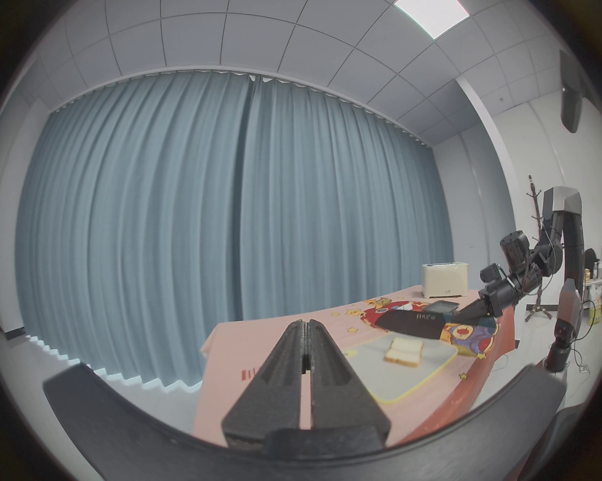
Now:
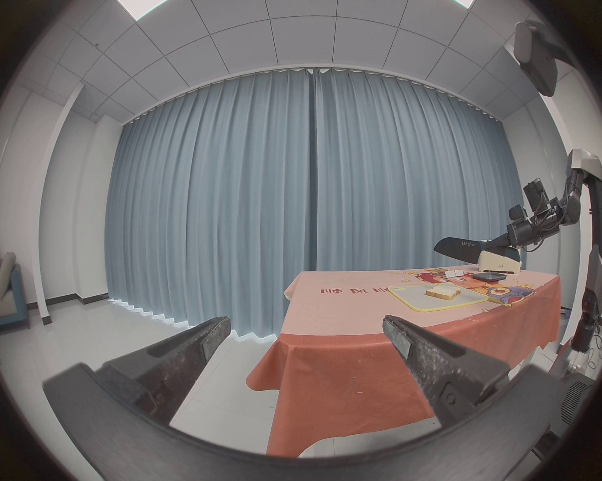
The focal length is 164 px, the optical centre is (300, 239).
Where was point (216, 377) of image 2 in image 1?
hidden
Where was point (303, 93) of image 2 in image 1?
[238, 99]
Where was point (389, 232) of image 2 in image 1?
[322, 257]
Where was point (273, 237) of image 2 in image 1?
[188, 268]
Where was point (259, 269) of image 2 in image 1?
[174, 308]
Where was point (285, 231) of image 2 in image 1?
[202, 260]
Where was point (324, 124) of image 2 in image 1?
[256, 136]
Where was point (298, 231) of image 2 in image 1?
[217, 260]
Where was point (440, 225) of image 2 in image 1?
[372, 246]
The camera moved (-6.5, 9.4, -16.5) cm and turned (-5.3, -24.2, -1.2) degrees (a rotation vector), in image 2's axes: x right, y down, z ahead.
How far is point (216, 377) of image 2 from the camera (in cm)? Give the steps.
Same point in image 1: hidden, so can't triangulate
Estimated depth ~ 83.6 cm
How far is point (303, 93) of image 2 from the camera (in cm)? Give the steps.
Same point in image 1: (238, 99)
Lens distortion: too large to triangulate
Estimated depth ~ 130.5 cm
